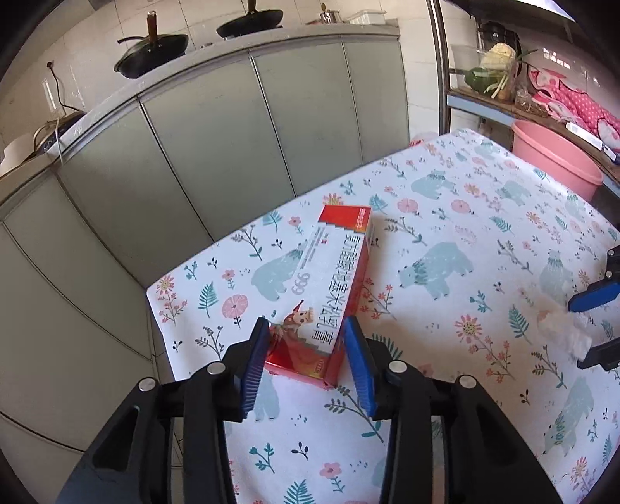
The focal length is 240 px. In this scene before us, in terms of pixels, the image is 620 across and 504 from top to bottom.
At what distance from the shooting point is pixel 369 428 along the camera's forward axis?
0.342 ft

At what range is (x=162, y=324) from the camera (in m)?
0.169

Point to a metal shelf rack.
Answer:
(503, 100)

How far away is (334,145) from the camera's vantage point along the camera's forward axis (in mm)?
959

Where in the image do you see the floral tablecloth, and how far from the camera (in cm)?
(445, 240), 17.7 cm

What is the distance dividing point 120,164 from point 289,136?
24.96 inches

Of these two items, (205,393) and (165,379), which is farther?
(165,379)

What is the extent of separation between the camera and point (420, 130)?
1043 mm

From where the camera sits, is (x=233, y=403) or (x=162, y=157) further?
(x=162, y=157)

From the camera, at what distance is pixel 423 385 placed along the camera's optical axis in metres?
0.065

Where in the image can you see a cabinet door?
(77, 387)

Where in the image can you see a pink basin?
(554,159)

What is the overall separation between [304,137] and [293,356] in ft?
3.061

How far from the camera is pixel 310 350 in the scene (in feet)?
0.392

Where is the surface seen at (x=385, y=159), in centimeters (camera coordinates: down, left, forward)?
(-12.4, -9.2, 25.5)

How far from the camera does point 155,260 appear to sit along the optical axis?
0.818 meters

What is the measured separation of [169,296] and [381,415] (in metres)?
0.196

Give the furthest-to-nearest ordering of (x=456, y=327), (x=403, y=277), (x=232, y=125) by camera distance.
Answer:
(x=232, y=125) > (x=403, y=277) > (x=456, y=327)

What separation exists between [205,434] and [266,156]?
91.9 cm

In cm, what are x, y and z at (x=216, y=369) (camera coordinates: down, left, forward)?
(3.7, 3.3, 7.5)

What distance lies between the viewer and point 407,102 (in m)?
0.979
